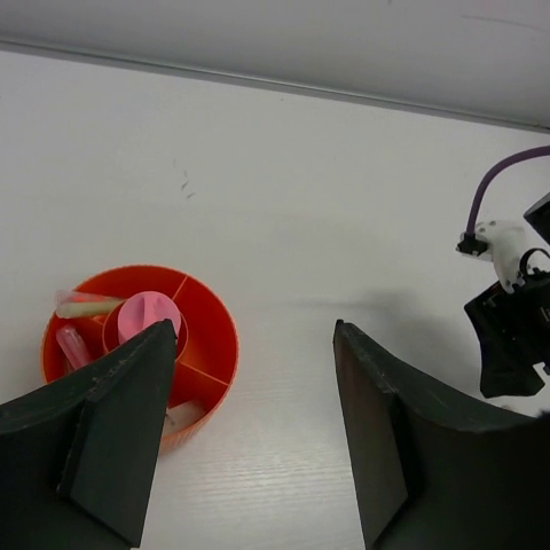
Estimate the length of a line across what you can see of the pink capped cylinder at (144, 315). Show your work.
Real size ≈ 3.9 cm
Endpoints: (118, 320), (178, 310)
Size in pixels = √((178 − 118)² + (320 − 310)²) = 61 px
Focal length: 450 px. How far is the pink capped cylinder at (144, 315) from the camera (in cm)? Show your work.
Depth = focal length × real size / size in pixels = 450 × 3.9 / 61 = 28.8 cm
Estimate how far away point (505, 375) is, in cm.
42.0
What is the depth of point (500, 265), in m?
0.410
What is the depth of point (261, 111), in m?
0.678
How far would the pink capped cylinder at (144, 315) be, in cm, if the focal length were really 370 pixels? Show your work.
Depth = focal length × real size / size in pixels = 370 × 3.9 / 61 = 23.7 cm
